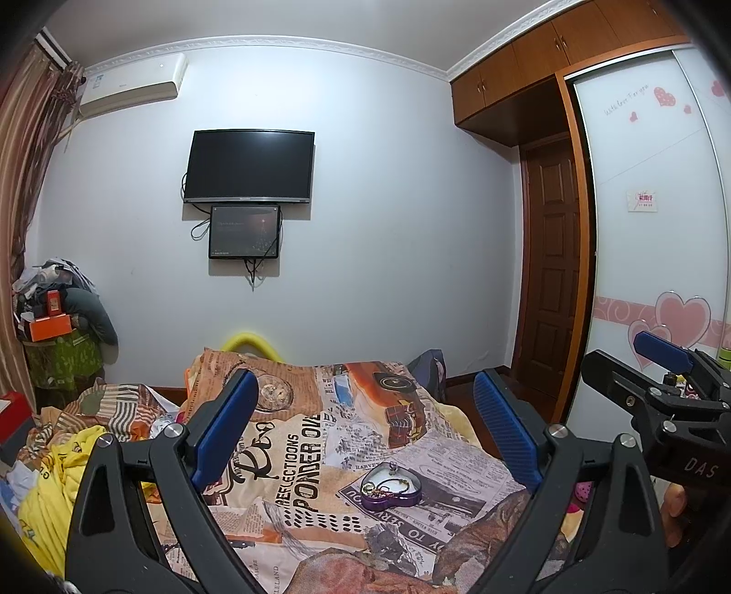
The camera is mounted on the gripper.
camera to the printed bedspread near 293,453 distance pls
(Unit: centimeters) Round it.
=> 48
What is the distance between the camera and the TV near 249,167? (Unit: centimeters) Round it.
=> 132
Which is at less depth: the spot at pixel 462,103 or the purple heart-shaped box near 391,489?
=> purple heart-shaped box near 391,489
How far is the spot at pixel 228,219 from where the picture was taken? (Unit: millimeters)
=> 1324
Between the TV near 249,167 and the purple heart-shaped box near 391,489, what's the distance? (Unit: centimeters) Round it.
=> 154
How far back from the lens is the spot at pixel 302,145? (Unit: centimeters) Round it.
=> 141
